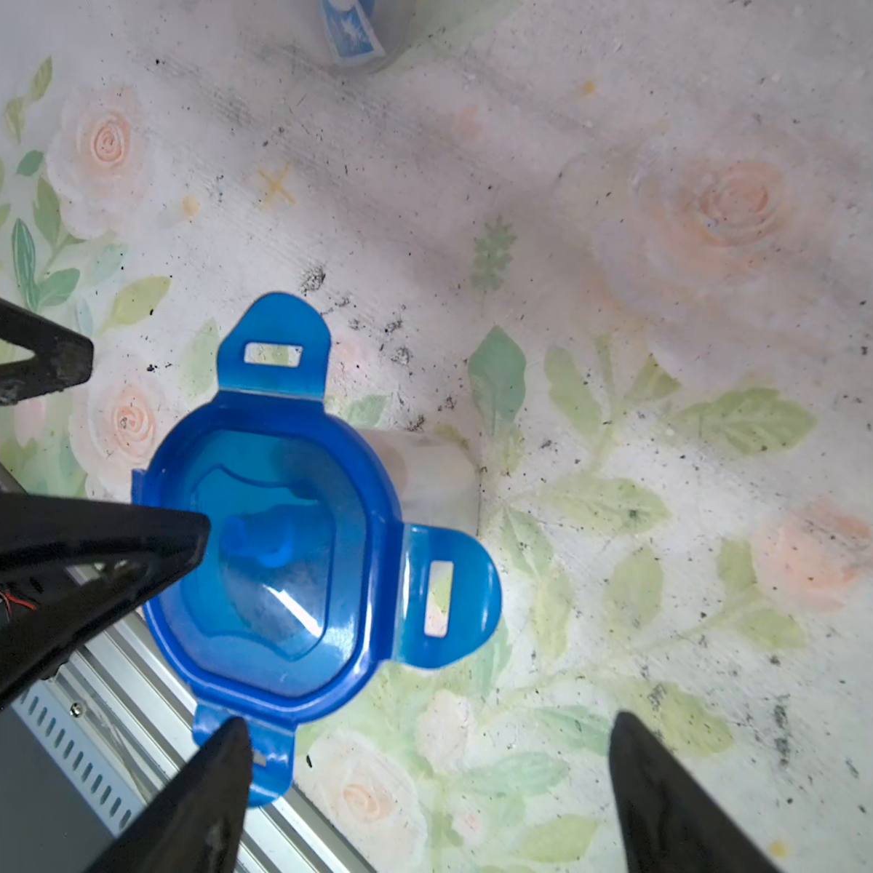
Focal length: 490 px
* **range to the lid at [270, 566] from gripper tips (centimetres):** 7.0
